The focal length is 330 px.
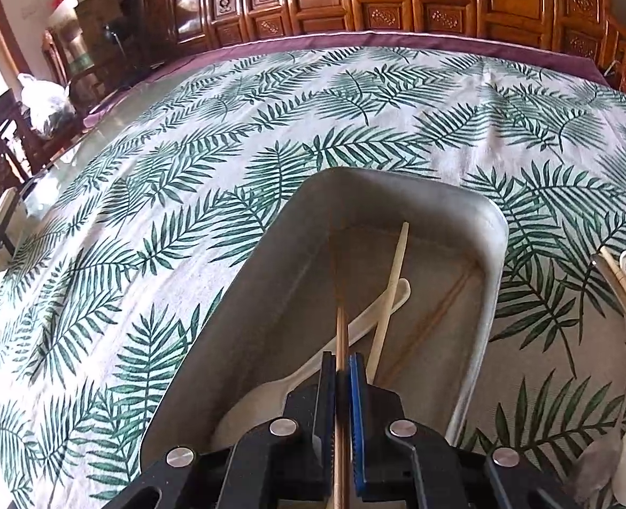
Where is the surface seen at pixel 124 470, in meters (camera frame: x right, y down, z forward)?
(-0.131, 0.139, 0.158)

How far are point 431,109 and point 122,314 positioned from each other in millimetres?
373

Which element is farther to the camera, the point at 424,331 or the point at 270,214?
the point at 270,214

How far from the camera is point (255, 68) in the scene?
1.818ft

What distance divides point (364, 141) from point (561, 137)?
0.22 meters

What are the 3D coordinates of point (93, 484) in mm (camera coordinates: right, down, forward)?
(-164, 157, 153)

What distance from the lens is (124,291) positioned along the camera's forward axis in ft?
0.85

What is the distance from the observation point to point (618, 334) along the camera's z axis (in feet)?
0.46

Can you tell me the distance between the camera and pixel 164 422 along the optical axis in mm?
128

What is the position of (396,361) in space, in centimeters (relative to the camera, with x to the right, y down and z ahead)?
(4.6, 5.9, 17.1)

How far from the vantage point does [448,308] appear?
0.18 metres

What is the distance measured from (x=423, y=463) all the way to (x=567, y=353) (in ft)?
0.50

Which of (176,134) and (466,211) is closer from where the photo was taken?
(466,211)

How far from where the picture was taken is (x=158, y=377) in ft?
0.65

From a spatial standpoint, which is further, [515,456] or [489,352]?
[489,352]

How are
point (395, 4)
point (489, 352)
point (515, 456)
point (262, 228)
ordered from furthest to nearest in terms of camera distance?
point (395, 4)
point (262, 228)
point (489, 352)
point (515, 456)

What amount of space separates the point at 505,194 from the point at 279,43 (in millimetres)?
1144

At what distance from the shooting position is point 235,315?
16.5 centimetres

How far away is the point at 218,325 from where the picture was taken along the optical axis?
0.15 metres

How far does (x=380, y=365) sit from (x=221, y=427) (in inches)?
3.74

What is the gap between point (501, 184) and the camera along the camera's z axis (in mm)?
239

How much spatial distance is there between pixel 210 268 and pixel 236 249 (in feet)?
0.08

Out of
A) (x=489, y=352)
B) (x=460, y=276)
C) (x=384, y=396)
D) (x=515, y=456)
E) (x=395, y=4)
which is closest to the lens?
(x=515, y=456)
